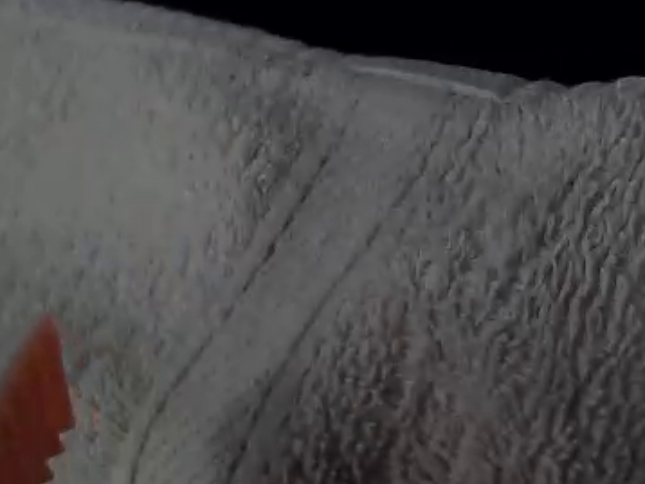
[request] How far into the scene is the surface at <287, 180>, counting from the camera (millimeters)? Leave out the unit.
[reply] 164
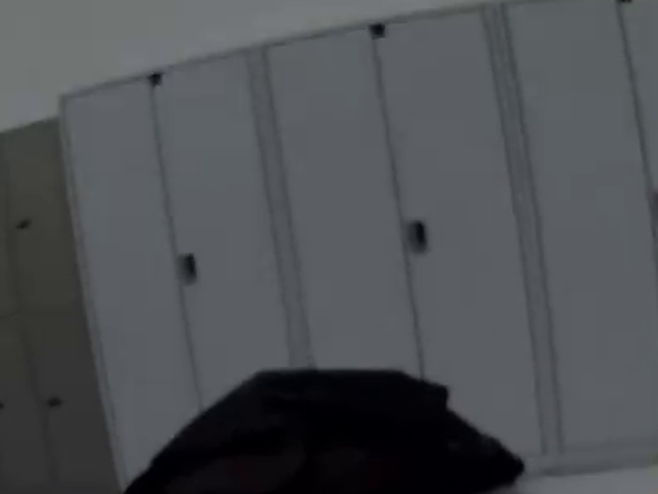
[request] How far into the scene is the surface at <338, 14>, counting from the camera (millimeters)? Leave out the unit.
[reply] 3820
